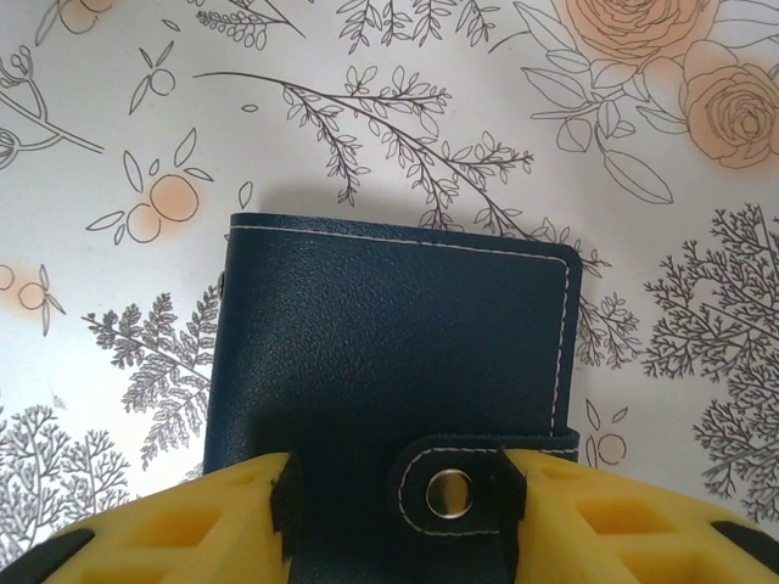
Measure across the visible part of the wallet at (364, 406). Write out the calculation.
Real size ≈ 7.4 cm
Opposite edges: (212, 391), (567, 427)
Size in pixels = √((567 − 212)² + (427 − 391)²) = 357 px
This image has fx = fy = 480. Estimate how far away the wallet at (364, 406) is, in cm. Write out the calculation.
Distance from the camera = focal length × real size / size in pixels = 480 × 7.4 / 357 = 9.9 cm
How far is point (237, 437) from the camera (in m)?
0.095
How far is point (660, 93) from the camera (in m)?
0.120
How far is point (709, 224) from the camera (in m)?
0.119
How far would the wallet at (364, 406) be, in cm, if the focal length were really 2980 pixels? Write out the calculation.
Distance from the camera = focal length × real size / size in pixels = 2980 × 7.4 / 357 = 61.8 cm
